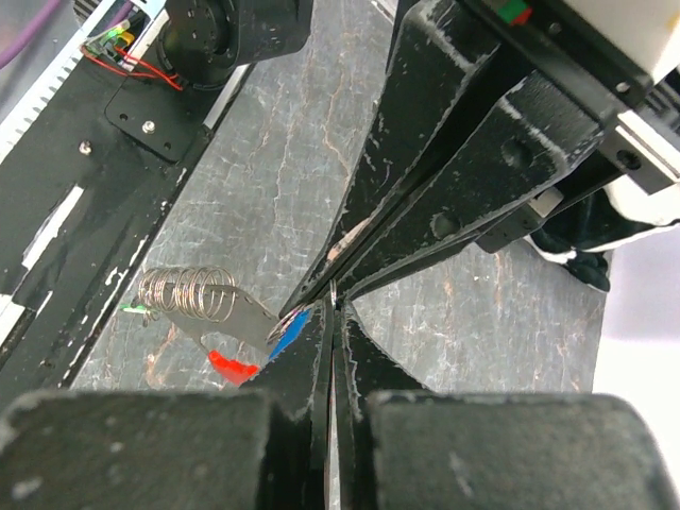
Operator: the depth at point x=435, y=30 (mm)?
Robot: about 101 millimetres
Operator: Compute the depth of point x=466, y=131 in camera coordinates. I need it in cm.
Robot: about 11.8 centimetres
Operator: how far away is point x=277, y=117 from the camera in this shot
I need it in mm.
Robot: about 470 millimetres
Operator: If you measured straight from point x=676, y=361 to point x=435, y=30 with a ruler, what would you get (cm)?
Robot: about 79.8 centimetres
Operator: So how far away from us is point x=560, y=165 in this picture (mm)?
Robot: about 98 millimetres
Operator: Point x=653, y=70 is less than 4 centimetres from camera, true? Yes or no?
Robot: no
